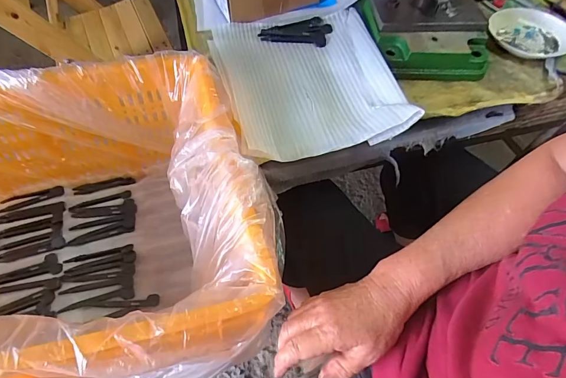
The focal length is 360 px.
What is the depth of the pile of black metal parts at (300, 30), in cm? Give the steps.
Edge pixels: (259, 32), (327, 39)
Actual size ≈ 10.7 cm
Size in the image = √((327 − 259)² + (39 − 32)²) = 68 px
Distance = focal length × actual size ÷ size in the image = 360 × 10.7 ÷ 68 = 56.6 cm
